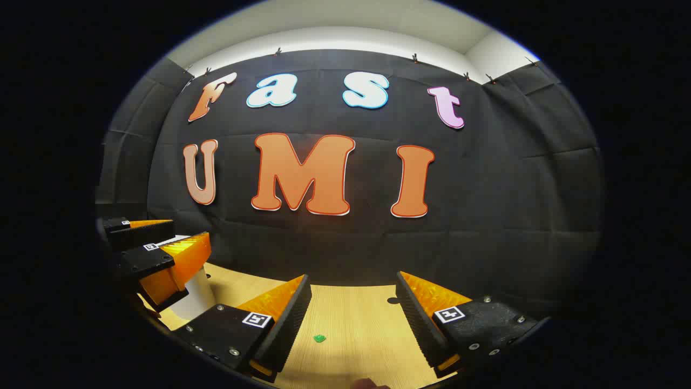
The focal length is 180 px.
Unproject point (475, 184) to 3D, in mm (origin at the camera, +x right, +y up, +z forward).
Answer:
(570, 73, 606)

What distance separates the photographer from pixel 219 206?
21.78 inches

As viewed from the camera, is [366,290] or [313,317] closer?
[313,317]

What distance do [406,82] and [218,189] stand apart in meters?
0.938

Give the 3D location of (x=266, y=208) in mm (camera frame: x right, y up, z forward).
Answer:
(-279, -36, 560)

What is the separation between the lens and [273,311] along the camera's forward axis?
0.257 feet

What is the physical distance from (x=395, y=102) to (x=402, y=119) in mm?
90

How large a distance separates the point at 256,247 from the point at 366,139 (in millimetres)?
618

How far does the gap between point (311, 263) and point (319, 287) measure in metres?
0.129

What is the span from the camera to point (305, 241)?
0.588 meters

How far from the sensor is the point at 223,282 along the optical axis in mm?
494

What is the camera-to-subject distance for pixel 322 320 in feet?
1.321

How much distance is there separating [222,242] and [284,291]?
0.684m

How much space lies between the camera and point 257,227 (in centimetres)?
57.3

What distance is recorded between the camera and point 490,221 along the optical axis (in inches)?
24.18

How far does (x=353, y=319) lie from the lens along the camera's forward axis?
420 millimetres

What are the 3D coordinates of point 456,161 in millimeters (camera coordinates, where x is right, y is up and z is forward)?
(459, 176, 598)

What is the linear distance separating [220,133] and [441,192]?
0.933 meters

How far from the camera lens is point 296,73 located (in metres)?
0.534

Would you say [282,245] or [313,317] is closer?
[313,317]
